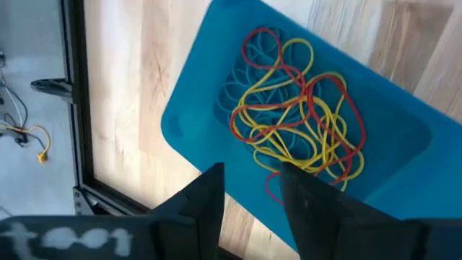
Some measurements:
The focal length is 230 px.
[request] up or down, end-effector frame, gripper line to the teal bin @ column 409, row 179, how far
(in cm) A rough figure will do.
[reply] Down 4 centimeters
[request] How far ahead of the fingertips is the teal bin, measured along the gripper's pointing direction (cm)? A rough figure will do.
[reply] ~6 centimeters
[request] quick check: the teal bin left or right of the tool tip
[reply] Right
